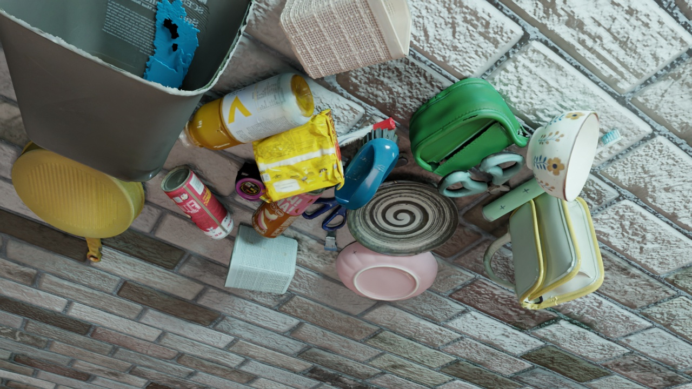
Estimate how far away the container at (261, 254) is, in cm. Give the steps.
Edges: (231, 254), (294, 269)
True span across the line of sight ≈ 11.6 cm
Apparent span = √((294 - 231)² + (269 - 254)²) = 65 px
Focal length ≈ 500 px
Distance = focal length · true span / apparent span = 500 · 11.6 / 65 = 89.2 cm
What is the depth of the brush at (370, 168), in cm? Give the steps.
Edges: (393, 130), (345, 207)
True span across the line of sight ≈ 12.6 cm
Apparent span = √((393 - 345)² + (207 - 130)²) = 91 px
Distance = focal length · true span / apparent span = 500 · 12.6 / 91 = 69.2 cm
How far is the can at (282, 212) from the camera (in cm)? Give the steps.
Edges: (264, 237), (310, 193)
True span across the line of sight ≈ 10.0 cm
Apparent span = √((310 - 264)² + (237 - 193)²) = 64 px
Distance = focal length · true span / apparent span = 500 · 10.0 / 64 = 78.1 cm
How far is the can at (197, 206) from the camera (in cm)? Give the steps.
Edges: (169, 172), (230, 232)
True span across the line of sight ≈ 13.9 cm
Apparent span = √((230 - 169)² + (232 - 172)²) = 86 px
Distance = focal length · true span / apparent span = 500 · 13.9 / 86 = 80.8 cm
